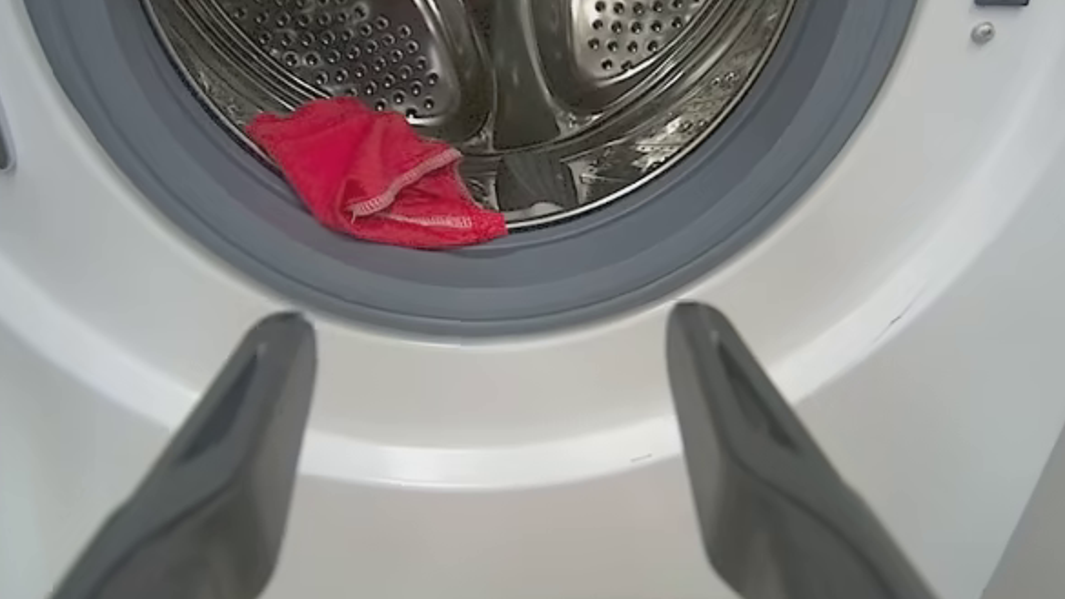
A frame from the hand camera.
If you cut the photo in half but wanted to keep the red garment at pixel (368,173), which half would you keep, right or left?
A: left
B: right

A

Which way should the camera turn, left or right, for the red garment at pixel (368,173) to still be visible after whatever is at the centre of the current view has left the frame?
A: left
B: right

A

